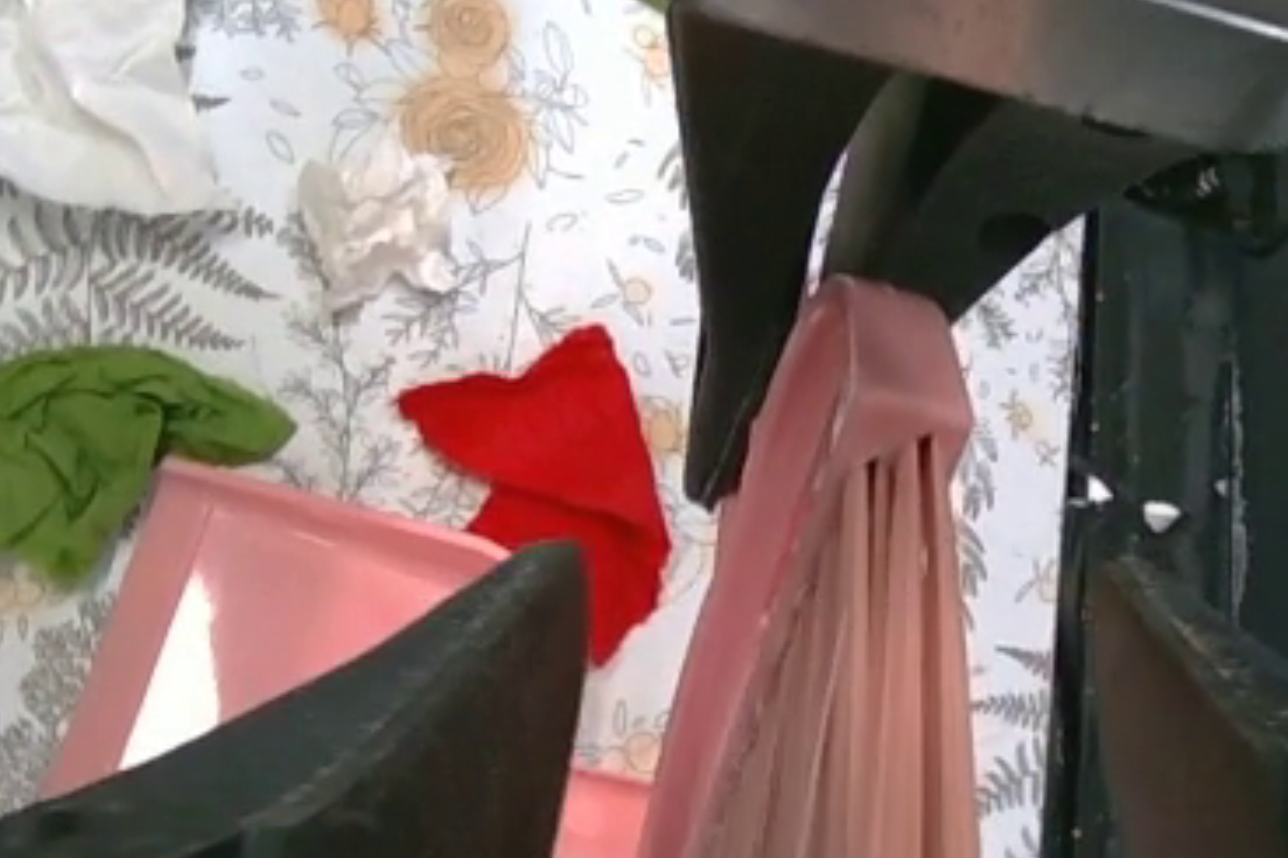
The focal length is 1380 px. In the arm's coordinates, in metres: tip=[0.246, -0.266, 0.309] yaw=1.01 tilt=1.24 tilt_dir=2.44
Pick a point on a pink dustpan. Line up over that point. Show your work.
Pink dustpan: at (264, 583)
Where the gripper would land: (487, 785)
Gap right in the picture ≈ -0.068 m
Gap up in the picture ≈ 0.054 m
Picture right, in the arm's axes = (cos(yaw), sin(yaw)) = (cos(1.01), sin(1.01)) = (0.532, 0.847)
Picture up, in the arm's axes = (-sin(yaw), cos(yaw)) = (-0.847, 0.532)
Move = gap right × picture right + gap up × picture up = -0.068 × (0.532, 0.847) + 0.054 × (-0.847, 0.532) = (-0.082, -0.029) m
Goal = tip + move = (0.246, -0.266) + (-0.082, -0.029) = (0.164, -0.295) m
Distance to move = √((-0.082)² + (-0.029)²) = 0.087 m
Lined up already (within 0.02 m)? 0.087 ≥ 0.02, so no
